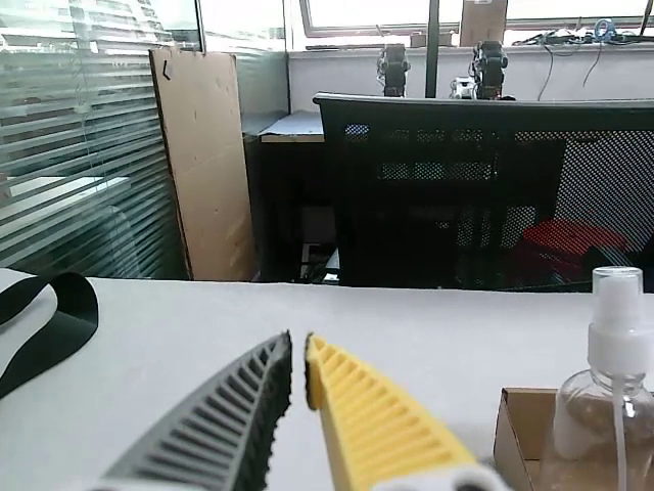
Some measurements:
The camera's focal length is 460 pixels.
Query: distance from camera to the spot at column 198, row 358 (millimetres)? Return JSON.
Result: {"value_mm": 374}
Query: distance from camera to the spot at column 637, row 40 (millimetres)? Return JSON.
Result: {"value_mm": 1694}
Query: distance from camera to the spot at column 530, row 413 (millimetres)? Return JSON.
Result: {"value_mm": 269}
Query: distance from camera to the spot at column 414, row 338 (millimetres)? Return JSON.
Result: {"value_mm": 394}
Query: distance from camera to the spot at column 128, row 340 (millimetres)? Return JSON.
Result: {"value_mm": 394}
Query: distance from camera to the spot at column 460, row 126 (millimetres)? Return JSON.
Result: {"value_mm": 608}
